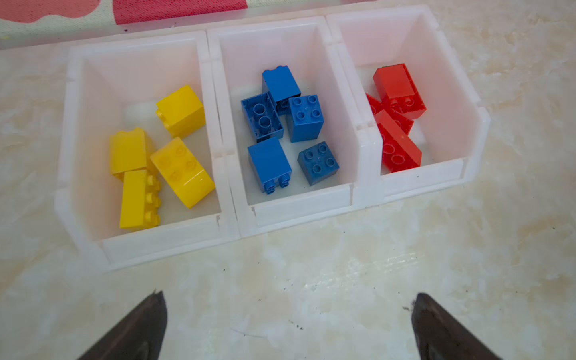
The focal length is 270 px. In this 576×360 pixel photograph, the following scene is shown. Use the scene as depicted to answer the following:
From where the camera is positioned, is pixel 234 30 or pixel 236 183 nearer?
pixel 236 183

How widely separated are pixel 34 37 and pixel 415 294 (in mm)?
553

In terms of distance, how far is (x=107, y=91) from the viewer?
26.9 centimetres

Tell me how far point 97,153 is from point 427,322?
0.266m

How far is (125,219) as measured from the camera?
0.777ft

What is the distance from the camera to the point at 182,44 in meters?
0.246

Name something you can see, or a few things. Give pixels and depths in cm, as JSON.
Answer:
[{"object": "joined white translucent plastic bins", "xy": [300, 208], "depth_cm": 24.5}]

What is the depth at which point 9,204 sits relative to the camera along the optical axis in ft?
0.875

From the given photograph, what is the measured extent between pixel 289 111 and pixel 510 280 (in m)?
0.275

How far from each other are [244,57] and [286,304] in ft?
0.766

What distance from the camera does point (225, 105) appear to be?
0.739 ft

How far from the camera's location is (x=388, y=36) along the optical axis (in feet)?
0.974

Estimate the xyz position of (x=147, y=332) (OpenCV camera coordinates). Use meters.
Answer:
(-0.043, 0.043, 0.088)

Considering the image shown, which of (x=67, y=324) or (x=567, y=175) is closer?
(x=67, y=324)

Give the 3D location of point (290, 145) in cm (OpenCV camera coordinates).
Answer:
(0.3, -3.8, 30.3)

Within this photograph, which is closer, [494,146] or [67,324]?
[67,324]

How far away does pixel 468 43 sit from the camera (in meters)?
0.373

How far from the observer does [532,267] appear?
0.937 ft
